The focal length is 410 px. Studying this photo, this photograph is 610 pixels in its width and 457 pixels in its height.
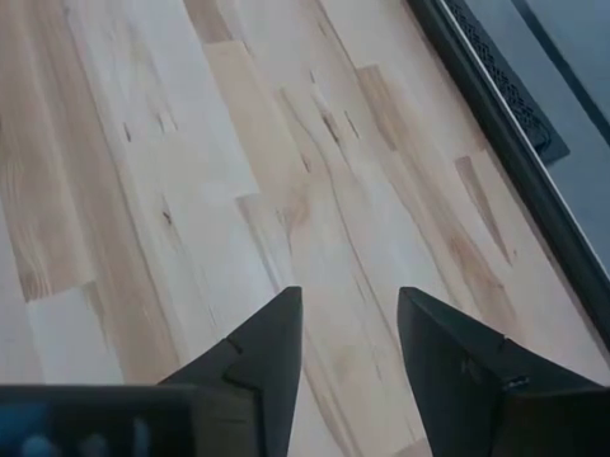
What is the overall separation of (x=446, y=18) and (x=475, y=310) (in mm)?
293

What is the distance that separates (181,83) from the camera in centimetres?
34.9

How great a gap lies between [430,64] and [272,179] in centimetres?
21.1

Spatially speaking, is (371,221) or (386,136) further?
(386,136)

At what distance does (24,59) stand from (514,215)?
43.1 centimetres

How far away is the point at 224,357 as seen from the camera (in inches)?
2.65

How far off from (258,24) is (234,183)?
0.167 metres

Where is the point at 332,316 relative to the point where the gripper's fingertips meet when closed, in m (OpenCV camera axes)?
(0.008, 0.046, 0.196)

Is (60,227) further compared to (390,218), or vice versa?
(390,218)

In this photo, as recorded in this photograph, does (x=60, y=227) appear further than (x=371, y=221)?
No

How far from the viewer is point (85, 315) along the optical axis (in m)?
0.275

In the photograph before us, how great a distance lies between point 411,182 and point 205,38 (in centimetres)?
22.4

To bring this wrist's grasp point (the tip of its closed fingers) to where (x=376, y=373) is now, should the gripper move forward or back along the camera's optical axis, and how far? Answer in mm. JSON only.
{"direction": "forward", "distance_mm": 188}

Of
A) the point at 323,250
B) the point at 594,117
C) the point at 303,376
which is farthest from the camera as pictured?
the point at 594,117

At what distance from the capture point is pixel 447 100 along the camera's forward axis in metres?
0.399

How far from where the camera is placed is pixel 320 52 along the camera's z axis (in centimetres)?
38.9

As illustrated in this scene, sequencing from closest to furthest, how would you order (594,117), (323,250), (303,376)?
(303,376), (323,250), (594,117)

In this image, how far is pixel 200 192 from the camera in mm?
319

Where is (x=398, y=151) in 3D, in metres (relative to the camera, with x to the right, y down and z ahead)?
(0.083, -0.069, 0.367)

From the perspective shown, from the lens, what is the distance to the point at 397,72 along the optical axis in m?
0.399

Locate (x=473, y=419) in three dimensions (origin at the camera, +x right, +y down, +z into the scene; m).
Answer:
(0.028, 0.031, 0.066)

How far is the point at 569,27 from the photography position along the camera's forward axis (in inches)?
69.83

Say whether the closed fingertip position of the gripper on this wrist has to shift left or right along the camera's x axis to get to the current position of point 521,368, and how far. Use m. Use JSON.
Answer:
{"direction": "right", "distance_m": 0.021}

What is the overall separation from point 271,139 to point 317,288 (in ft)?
0.431

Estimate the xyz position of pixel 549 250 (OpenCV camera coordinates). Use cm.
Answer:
(21.8, 2.0, 36.1)

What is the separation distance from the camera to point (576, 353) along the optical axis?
0.333m

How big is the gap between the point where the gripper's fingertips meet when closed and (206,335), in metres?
0.201
